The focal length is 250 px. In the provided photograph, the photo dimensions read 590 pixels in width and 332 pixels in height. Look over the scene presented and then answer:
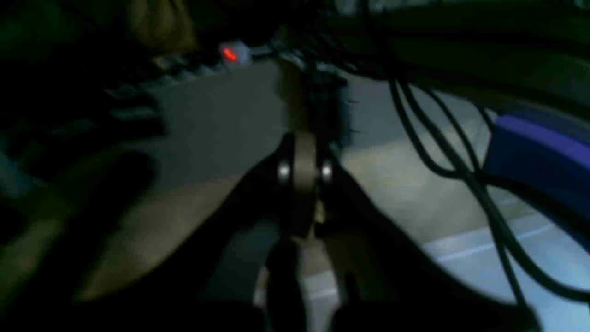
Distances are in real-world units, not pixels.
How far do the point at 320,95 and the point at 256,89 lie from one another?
0.174 metres

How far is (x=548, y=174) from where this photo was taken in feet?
0.400

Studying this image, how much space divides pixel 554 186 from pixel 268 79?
63.8cm

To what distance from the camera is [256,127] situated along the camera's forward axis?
2.386 ft

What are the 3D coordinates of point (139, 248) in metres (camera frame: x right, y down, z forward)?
(-0.556, 0.277, 0.862)

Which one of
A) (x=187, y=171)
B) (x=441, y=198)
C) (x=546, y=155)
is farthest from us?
(x=441, y=198)

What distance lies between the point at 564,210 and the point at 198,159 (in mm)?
760

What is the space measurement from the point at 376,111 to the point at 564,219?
0.690 metres

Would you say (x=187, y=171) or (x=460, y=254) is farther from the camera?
(x=460, y=254)

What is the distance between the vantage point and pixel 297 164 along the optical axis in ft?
0.314

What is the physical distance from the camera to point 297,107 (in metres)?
0.719

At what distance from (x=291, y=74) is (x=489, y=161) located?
0.591m

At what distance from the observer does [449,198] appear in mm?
1076

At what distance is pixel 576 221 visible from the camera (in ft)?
0.367

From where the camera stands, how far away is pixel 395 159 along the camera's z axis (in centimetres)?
91.7

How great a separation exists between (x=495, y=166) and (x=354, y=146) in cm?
66.1

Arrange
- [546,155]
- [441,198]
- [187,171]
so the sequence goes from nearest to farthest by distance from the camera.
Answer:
[546,155], [187,171], [441,198]

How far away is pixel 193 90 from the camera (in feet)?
2.132

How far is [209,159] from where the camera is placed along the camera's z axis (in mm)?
750

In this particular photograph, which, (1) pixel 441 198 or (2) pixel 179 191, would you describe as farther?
(1) pixel 441 198

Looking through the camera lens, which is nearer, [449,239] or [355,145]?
[355,145]

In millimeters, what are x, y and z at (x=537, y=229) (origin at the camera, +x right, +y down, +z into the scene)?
(1289, 330, 1341)

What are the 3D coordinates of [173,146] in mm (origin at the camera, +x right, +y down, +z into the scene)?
(-360, -62, 710)
